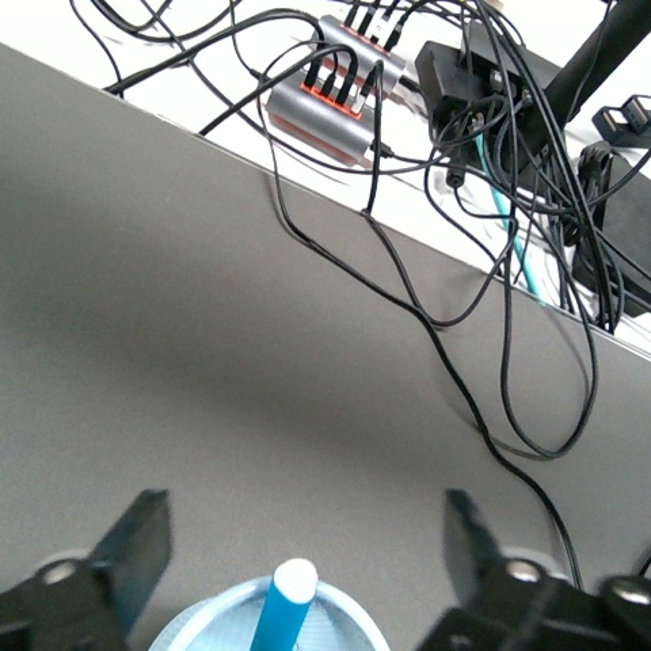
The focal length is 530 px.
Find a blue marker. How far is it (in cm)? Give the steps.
Pixel: (292, 590)
Endpoints: (266, 600), (306, 614)
Apparent size = sqrt((306 - 266)^2 + (614 - 600)^2) = 42 px
Physical size: about 1.4 cm
Depth = focal length * physical size / apparent size = 530 * 1.4 / 42 = 17.7 cm
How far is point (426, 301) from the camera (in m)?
0.401
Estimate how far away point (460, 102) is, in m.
0.495
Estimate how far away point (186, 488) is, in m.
0.278
